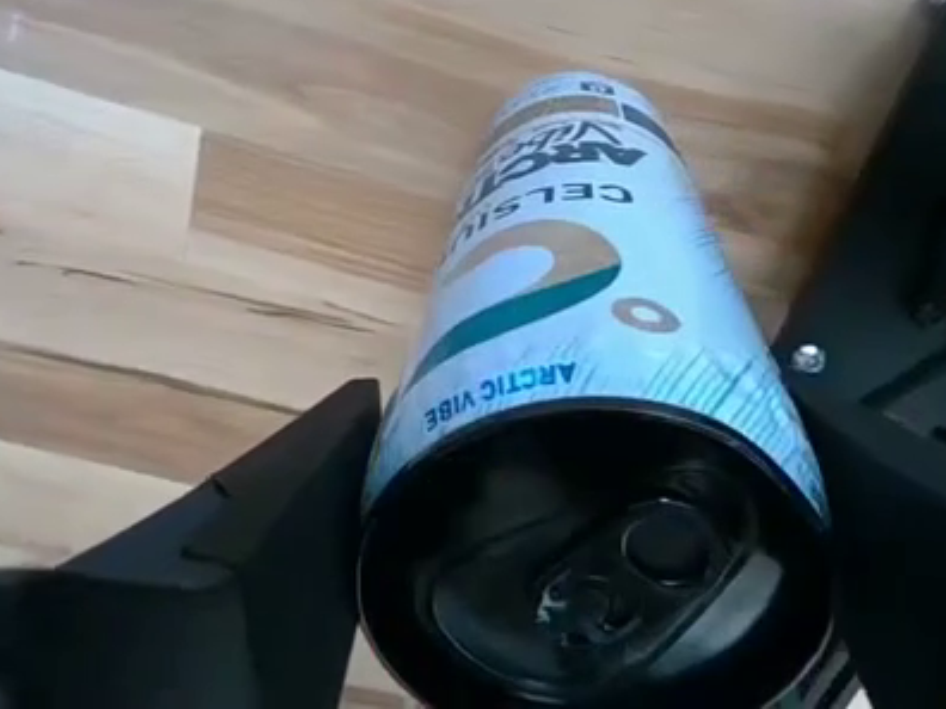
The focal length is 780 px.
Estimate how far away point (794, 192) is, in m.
0.232
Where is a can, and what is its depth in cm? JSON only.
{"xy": [596, 574], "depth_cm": 8.2}
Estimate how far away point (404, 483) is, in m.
0.078
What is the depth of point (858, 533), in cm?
8.5
